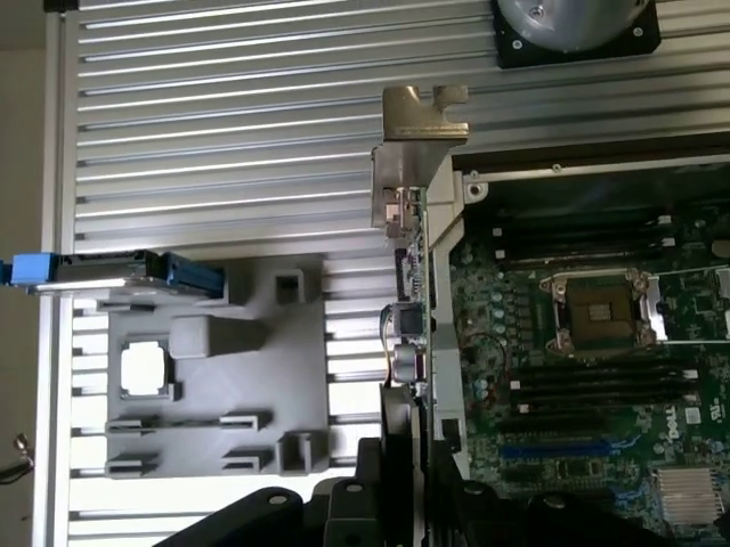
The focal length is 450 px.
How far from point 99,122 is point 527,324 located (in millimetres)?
493

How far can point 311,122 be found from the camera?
1.534 feet

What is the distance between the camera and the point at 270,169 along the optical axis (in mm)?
464

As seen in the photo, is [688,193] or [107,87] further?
[107,87]

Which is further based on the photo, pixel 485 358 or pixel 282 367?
pixel 282 367

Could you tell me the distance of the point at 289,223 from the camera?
456 millimetres

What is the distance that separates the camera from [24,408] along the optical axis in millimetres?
1326

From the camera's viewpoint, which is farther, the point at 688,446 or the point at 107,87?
the point at 107,87

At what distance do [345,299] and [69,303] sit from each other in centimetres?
29.0

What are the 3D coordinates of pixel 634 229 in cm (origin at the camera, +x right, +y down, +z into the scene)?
(24.7, -4.5, 40.5)

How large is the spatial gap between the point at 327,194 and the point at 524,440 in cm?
29.6

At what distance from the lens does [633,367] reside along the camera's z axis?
0.392 m

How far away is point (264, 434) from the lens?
1.390 ft

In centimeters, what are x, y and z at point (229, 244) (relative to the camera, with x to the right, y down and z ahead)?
(-13.7, -3.5, 45.8)

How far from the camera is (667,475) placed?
1.241ft

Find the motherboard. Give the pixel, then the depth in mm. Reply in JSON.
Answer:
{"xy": [569, 342], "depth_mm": 398}

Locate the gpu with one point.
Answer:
(413, 286)

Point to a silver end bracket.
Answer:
(420, 124)

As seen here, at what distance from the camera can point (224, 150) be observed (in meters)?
0.473
